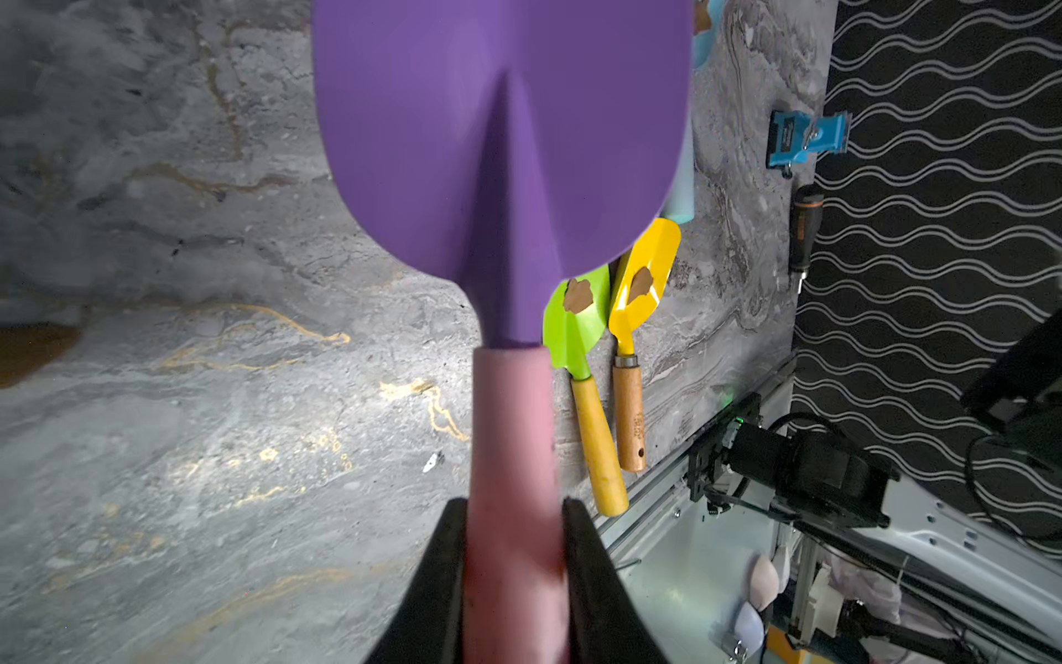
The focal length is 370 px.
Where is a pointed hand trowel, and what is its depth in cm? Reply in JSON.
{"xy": [577, 310], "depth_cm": 26.8}
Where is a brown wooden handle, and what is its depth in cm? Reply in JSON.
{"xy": [625, 374], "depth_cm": 29.7}
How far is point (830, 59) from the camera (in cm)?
57.7
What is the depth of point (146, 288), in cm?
12.5
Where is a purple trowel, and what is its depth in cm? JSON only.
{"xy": [503, 114], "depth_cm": 7.0}
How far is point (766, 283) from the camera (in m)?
0.520
